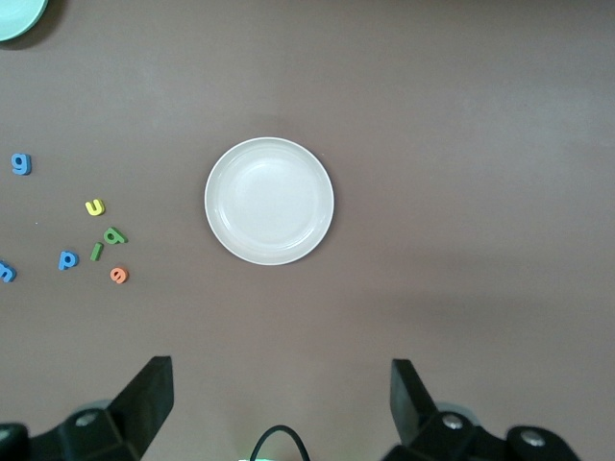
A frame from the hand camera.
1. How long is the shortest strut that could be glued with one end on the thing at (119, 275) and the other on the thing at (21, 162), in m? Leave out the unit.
0.199
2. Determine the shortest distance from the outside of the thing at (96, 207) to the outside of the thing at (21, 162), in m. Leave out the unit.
0.100
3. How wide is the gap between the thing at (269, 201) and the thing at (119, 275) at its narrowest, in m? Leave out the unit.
0.171
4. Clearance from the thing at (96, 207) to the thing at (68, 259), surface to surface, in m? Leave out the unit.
0.074
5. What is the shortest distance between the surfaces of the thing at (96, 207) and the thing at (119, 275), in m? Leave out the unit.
0.090
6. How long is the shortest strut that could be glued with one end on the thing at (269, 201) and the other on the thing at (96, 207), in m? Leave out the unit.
0.170
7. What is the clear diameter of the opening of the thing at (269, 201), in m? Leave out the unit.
0.187
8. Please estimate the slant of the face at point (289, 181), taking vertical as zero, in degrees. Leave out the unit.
89
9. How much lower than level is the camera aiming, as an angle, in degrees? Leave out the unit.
79
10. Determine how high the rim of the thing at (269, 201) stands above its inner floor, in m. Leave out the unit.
0.018
